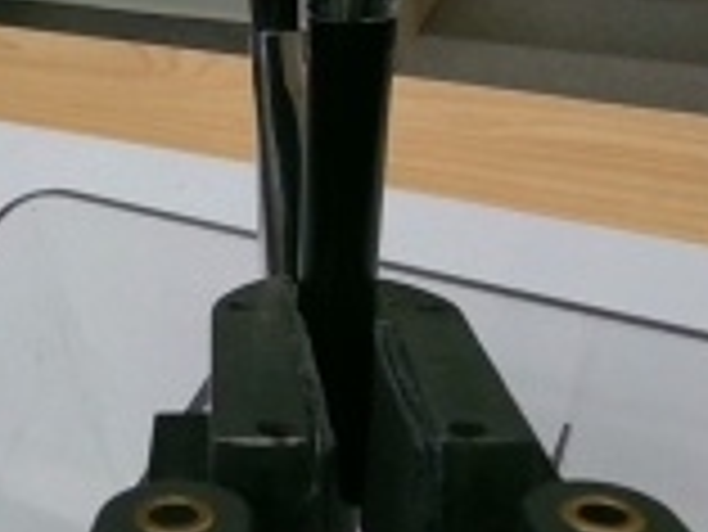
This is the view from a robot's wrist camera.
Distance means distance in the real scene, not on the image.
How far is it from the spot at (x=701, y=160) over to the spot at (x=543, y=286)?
About 10.5cm apart.

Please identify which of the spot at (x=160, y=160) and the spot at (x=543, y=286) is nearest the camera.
It looks like the spot at (x=543, y=286) is nearer.

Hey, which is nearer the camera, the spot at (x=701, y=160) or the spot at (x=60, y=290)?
The spot at (x=60, y=290), I think.

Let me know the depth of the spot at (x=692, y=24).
I'd estimate 156.4cm.

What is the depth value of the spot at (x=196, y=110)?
Somewhere near 38.5cm.

